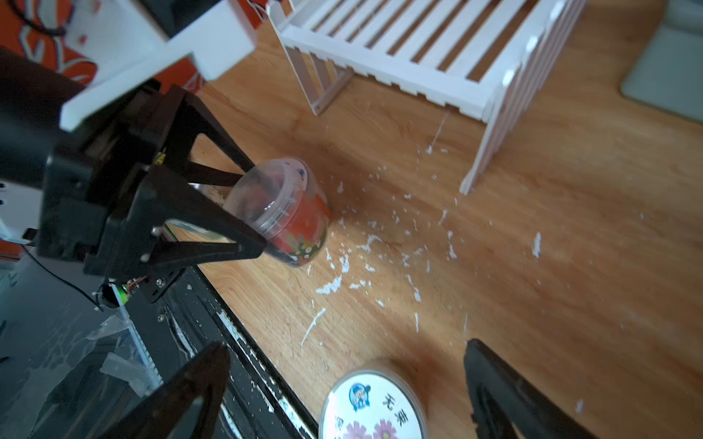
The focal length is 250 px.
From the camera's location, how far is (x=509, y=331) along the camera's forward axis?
25.4 centimetres

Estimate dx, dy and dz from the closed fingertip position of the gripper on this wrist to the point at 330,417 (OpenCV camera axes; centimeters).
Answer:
(-1.1, 9.8, 9.8)

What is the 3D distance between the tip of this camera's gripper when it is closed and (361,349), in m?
0.214

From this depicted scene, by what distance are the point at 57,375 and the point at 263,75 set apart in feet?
2.011

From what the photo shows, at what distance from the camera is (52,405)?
36.8 cm

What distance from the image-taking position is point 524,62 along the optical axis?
195 mm

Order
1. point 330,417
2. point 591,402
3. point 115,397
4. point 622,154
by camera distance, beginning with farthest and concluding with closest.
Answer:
point 115,397 > point 622,154 > point 591,402 > point 330,417

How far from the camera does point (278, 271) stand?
0.353 metres

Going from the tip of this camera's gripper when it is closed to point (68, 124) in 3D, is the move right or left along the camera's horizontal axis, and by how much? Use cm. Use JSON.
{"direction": "left", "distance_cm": 12.1}

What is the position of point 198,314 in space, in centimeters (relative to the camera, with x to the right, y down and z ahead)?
(-21.5, 13.8, 36.4)

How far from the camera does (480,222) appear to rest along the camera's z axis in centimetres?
30.4

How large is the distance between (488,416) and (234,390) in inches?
12.86

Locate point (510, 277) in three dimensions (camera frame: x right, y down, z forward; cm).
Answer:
(18.5, 6.6, 27.3)

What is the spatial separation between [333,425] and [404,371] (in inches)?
4.12

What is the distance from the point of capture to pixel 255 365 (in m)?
0.315

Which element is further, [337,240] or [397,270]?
[337,240]

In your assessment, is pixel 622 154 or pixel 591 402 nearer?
pixel 591 402

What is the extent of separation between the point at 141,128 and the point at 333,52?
0.218 meters

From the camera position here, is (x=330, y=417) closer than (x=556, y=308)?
Yes

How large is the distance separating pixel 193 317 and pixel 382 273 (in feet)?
0.938

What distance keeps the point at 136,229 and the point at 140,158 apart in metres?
0.041

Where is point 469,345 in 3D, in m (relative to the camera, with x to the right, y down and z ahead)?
(0.049, 0.048, 0.096)

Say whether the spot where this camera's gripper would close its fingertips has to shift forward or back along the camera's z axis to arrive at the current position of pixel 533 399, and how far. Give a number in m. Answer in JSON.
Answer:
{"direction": "back", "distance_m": 0.030}

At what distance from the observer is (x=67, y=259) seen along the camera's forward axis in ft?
0.428

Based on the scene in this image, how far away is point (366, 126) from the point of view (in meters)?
0.413

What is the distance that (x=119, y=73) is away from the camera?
0.108 metres

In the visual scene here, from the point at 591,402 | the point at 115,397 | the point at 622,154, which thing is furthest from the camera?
the point at 115,397
